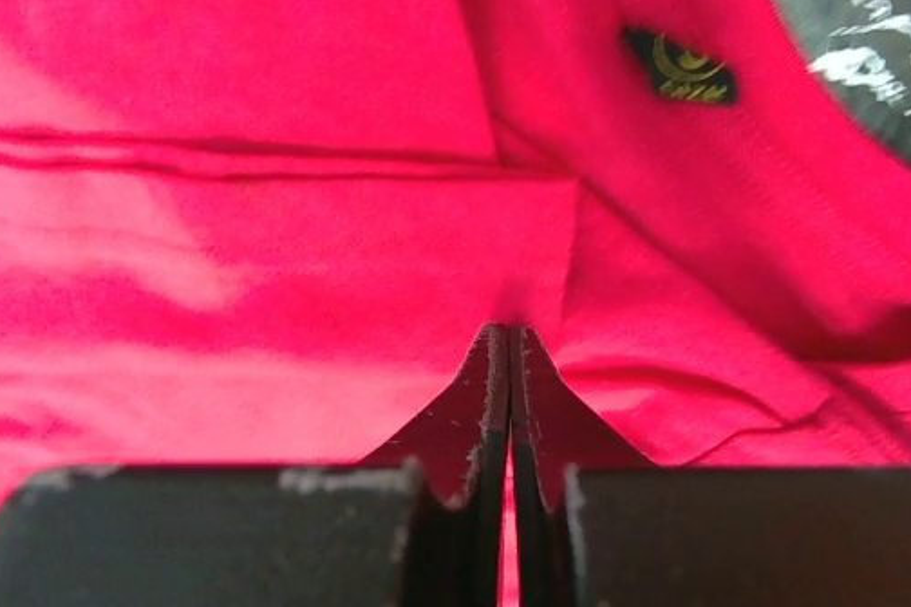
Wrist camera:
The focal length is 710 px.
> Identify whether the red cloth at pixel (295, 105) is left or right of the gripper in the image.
Left, no doubt.
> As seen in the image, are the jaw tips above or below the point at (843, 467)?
In the image, the jaw tips are above the point at (843, 467).
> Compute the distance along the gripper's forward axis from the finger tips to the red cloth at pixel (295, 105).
0.030 m.
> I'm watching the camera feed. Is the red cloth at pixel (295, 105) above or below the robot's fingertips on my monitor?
In the image, the red cloth at pixel (295, 105) is above the robot's fingertips.
